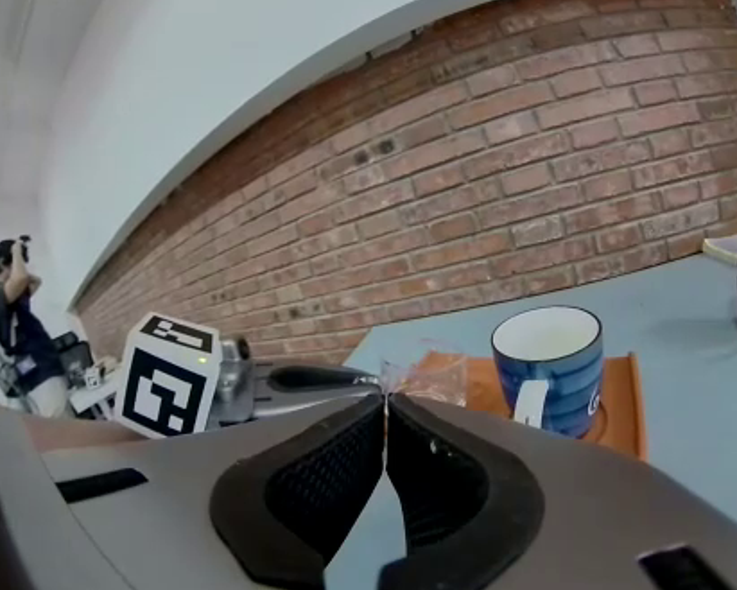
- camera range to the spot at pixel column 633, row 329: 0.318 meters
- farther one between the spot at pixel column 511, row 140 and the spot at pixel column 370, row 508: the spot at pixel column 511, row 140
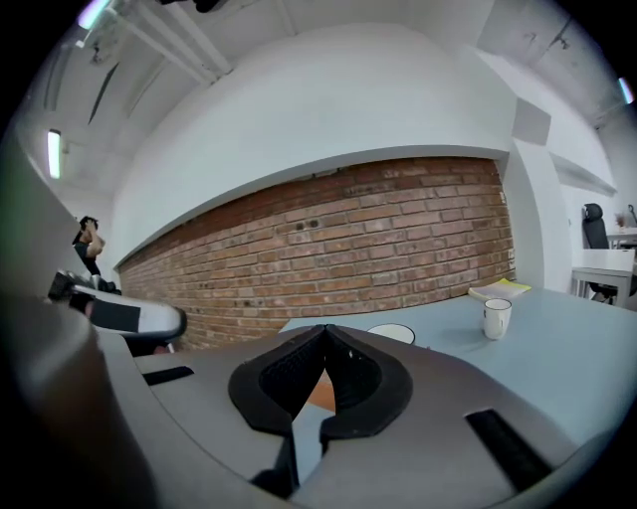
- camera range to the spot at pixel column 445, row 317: 0.434 meters
